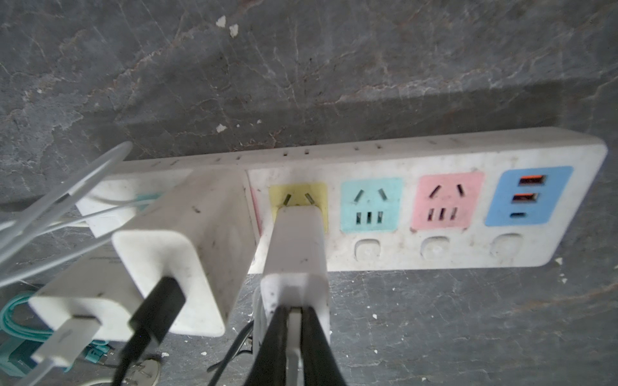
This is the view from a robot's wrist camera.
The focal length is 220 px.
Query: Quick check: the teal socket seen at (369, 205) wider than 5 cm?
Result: No.
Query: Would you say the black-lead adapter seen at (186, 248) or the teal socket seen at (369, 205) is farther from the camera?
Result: The teal socket.
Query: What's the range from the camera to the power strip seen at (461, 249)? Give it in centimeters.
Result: 13.7 cm.
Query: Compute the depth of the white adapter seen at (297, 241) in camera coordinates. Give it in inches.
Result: 3.9 in.
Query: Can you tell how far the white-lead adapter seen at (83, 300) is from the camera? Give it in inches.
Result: 3.3 in.
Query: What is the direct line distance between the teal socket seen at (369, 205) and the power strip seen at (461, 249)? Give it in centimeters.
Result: 6.8 cm.
